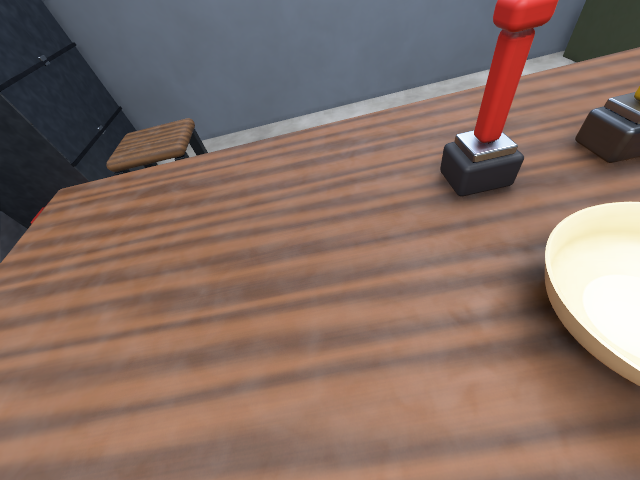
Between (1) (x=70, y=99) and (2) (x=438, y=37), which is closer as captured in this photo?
(1) (x=70, y=99)

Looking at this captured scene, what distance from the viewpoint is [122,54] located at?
6.778 ft

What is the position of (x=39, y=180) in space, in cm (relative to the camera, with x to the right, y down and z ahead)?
(-179.8, -38.1, 176.9)

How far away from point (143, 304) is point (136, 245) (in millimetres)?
140

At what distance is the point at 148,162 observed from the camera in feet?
4.968

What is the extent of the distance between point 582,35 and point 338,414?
3.329 metres

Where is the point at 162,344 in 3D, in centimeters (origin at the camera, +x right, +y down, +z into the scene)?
(-20.2, 13.4, 35.3)

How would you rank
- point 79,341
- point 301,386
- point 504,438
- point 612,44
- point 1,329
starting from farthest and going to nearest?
point 612,44, point 1,329, point 79,341, point 301,386, point 504,438

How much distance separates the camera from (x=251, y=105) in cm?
245.3

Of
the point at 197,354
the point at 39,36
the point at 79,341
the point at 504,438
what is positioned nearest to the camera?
the point at 504,438

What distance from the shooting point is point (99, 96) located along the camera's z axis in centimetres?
207.6

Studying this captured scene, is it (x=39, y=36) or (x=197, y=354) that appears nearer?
(x=197, y=354)

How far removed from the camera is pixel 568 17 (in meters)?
2.264

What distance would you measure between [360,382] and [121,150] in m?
1.849

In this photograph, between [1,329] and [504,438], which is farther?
[1,329]

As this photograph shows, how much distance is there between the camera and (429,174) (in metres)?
0.467

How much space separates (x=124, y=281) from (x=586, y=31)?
3382 millimetres

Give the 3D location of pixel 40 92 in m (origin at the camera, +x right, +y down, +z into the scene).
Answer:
(-1.635, -0.863, 1.615)

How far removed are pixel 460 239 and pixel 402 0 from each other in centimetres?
247.2

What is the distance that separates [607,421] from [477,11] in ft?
9.516

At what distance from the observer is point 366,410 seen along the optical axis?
267 millimetres

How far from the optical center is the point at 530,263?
0.332 meters

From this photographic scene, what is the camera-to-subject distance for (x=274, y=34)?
2.095m
